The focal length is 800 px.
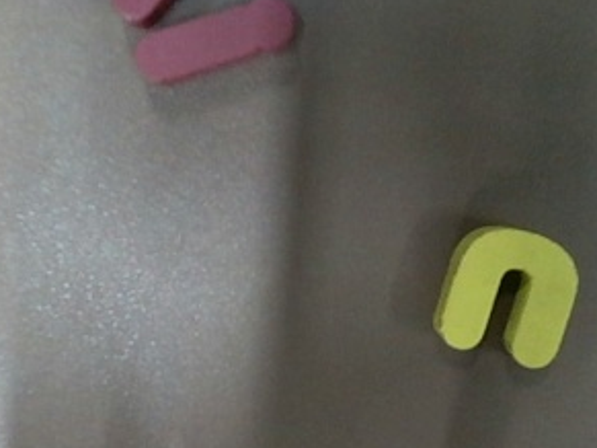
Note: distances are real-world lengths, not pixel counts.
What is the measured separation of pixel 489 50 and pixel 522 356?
0.058 metres

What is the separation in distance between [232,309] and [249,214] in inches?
0.73

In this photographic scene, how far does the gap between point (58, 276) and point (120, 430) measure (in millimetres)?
33

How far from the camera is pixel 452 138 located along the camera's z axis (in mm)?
154

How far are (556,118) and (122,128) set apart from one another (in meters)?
0.082

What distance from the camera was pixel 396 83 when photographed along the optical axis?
153mm

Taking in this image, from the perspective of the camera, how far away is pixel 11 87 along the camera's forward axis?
15.2cm

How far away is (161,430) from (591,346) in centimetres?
8.8

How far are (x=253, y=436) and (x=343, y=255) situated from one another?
0.133ft

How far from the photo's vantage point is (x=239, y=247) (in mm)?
154

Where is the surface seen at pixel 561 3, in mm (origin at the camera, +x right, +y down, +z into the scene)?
(49, -40, 153)

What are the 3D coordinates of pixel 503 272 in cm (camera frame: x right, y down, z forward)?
(4.0, 1.0, 15.5)

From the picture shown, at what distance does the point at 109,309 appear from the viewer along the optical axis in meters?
0.154

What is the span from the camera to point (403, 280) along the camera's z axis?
0.155m

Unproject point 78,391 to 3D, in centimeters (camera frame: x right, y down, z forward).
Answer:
(-4.3, 3.3, 15.5)

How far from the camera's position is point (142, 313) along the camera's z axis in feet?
0.506

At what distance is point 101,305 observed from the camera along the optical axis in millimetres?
154

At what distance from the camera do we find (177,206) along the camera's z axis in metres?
0.153
